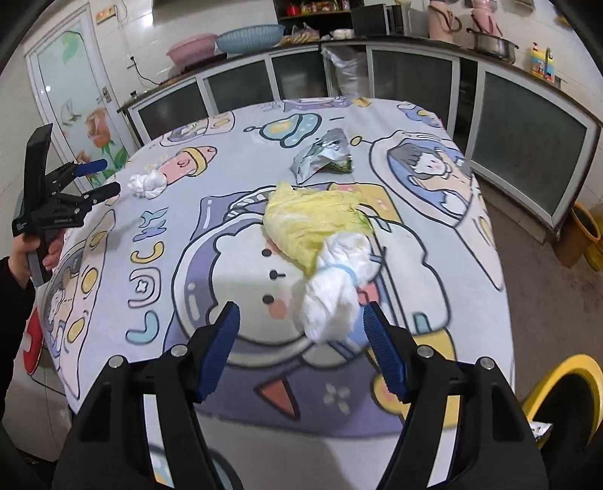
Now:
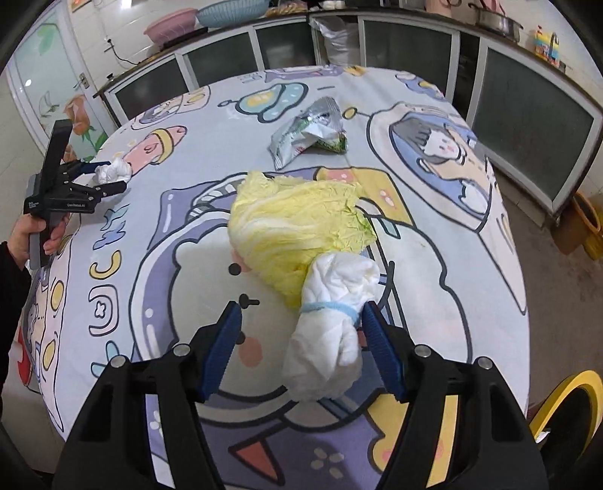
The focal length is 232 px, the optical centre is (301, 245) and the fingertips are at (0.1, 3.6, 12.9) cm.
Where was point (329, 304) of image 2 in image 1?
[334, 265]
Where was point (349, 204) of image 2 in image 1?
[352, 206]
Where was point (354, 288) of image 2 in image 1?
[351, 254]
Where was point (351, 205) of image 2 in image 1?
[354, 207]
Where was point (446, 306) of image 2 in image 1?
[426, 277]
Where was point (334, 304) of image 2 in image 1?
[338, 265]
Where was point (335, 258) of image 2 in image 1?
[338, 234]
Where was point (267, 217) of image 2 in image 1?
[294, 213]
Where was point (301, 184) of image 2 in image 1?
[317, 192]
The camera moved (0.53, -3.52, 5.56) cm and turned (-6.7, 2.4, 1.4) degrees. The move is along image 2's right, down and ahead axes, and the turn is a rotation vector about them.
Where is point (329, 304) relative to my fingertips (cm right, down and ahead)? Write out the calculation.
Same point in image 1: (334, 265)
Lens distortion: small
With the camera's turn undone = (334, 265) rotated by (6.7, -2.4, -1.4) degrees = (324, 237)
Disparity in y = 237 - 304 = -67 px
Pixels from centre = 237 - 245 = -8 px
Depth = (focal length × move down - pixels from centre × move ahead) / disparity = (232 × (-3.52) - (-8) × 5.56) / (-67) = (-816.64 - (-44.48)) / (-67) = -772.16 / (-67) = 11.5 cm
Right of the camera = (x - centre x) × depth / focal length = (329 - 301) × 11.5 / 232 = 1.4 cm
Down from the camera = (y - centre y) × depth / focal length = (304 - 245) × 11.5 / 232 = 2.9 cm
Offset = (right, down, depth) - fingertips = (1.4, 2.9, 11.5) - (0.1, 3.6, 12.9) = (1.3, -0.7, -1.4) cm
Would the fingertips close on that exact spot? yes
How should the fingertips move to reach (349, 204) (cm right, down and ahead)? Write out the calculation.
Same point in image 1: (352, 206)
Lens distortion: small
With the camera's turn undone = (352, 206) rotated by (6.7, -2.4, -1.4) degrees = (342, 177)
Disparity in y = 177 - 204 = -27 px
Pixels from centre = 177 - 245 = -68 px
Depth = (focal length × move down - pixels from centre × move ahead) / disparity = (232 × (-3.52) - (-68) × 5.56) / (-27) = (-816.64 - (-378.08)) / (-27) = -438.56 / (-27) = 16.2 cm
Right of the camera = (x - centre x) × depth / focal length = (349 - 301) × 16.2 / 232 = 3.4 cm
Down from the camera = (y - centre y) × depth / focal length = (204 - 245) × 16.2 / 232 = -2.9 cm
Offset = (right, down, depth) - fingertips = (3.4, -2.9, 16.2) - (0.1, 3.6, 12.9) = (3.3, -6.5, 3.3) cm
Would the fingertips close on that exact spot? no
